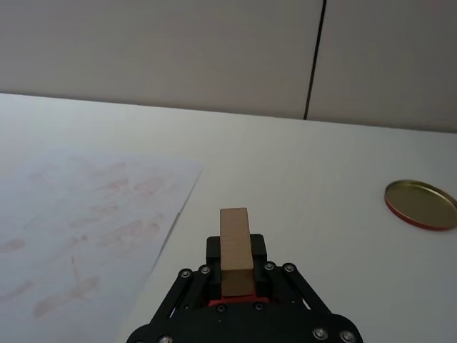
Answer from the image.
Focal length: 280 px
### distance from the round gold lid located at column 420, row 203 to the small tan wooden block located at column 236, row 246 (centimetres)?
About 21.2 cm.

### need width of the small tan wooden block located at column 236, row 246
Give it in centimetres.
Somewhere near 1.8 cm.

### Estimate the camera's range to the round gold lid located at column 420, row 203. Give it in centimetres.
About 27.1 cm from the camera.

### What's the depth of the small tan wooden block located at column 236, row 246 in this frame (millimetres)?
163 mm, roughly.

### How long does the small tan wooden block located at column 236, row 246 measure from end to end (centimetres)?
It comes to about 5.1 cm.

